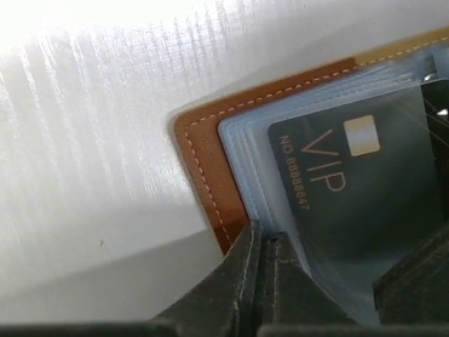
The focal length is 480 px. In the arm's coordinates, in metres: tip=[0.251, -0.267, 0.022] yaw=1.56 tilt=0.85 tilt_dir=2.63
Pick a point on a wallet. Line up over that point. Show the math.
Wallet: at (334, 153)
Going straight down, the gripper lands at: (258, 235)
Gap right in the picture ≈ 0.018 m
Gap up in the picture ≈ 0.028 m
Picture right, in the arm's axes = (cos(yaw), sin(yaw)) = (cos(1.56), sin(1.56)) = (0.011, 1.000)
Picture up, in the arm's axes = (-sin(yaw), cos(yaw)) = (-1.000, 0.011)
Move = gap right × picture right + gap up × picture up = 0.018 × (0.011, 1.000) + 0.028 × (-1.000, 0.011) = (-0.028, 0.018) m
New position = tip + move = (0.251, -0.267) + (-0.028, 0.018) = (0.223, -0.249) m
Distance to move = √((-0.028)² + 0.018²) = 0.033 m
Lined up before the move (within 0.02 m)? 0.033 ≥ 0.02, so no
